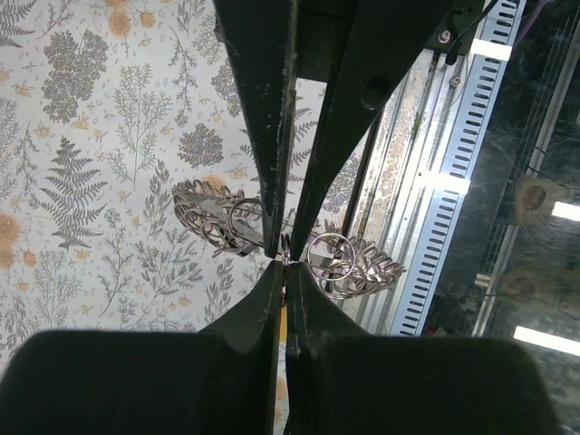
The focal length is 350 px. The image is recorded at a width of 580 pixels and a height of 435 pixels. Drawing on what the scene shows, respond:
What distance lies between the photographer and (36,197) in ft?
1.618

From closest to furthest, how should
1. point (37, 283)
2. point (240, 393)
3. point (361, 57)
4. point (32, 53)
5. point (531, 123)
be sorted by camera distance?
point (240, 393), point (361, 57), point (531, 123), point (32, 53), point (37, 283)

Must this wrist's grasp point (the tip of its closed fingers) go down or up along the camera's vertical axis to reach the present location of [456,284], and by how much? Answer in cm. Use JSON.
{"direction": "down", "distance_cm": 6.3}

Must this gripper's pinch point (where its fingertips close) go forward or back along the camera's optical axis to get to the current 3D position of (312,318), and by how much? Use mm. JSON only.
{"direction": "back", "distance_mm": 66}

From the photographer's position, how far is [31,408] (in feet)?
0.096

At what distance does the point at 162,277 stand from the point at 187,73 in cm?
27.7

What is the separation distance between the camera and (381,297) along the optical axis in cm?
46.9

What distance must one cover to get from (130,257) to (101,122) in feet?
0.619

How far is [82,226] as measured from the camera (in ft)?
1.615

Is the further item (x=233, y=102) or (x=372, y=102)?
(x=233, y=102)

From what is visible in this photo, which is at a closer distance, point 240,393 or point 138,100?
point 240,393

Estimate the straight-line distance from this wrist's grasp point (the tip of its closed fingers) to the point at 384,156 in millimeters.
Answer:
341

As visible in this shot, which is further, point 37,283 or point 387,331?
point 37,283

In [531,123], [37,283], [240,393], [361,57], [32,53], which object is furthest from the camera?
[37,283]

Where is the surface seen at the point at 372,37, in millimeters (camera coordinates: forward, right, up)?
(82, 19, 43)

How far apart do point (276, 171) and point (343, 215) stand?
1.155 ft

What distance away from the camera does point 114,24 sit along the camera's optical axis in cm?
45.9

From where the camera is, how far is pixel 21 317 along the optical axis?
51.5 centimetres

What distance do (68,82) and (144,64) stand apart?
0.361ft

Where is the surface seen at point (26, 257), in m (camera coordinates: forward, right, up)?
(0.504, -0.384, -0.052)

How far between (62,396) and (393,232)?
1.495ft

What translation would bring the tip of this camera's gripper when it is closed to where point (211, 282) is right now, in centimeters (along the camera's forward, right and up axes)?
(33.7, -10.7, -6.4)

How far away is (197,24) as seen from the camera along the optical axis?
45.1 centimetres

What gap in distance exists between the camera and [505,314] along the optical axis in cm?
45.9

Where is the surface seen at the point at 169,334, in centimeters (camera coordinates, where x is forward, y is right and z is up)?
(3.3, -1.2, -1.1)

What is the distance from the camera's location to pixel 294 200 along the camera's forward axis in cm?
46.5

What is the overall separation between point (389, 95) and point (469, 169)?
0.403m
